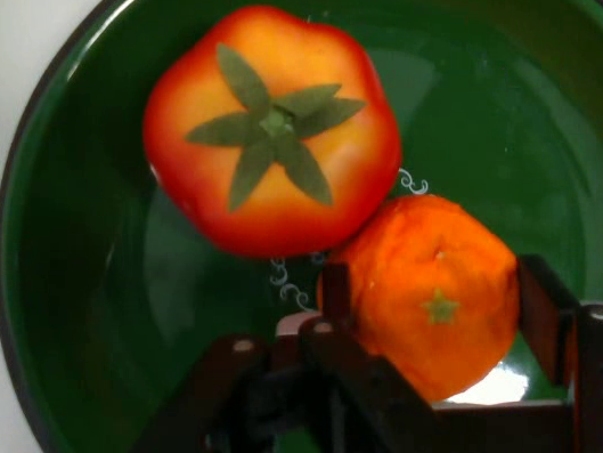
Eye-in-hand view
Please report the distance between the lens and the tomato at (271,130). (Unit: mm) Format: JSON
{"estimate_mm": 185}
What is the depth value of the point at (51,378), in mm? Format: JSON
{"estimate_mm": 207}
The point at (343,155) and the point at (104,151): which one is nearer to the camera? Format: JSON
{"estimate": "point at (343,155)"}
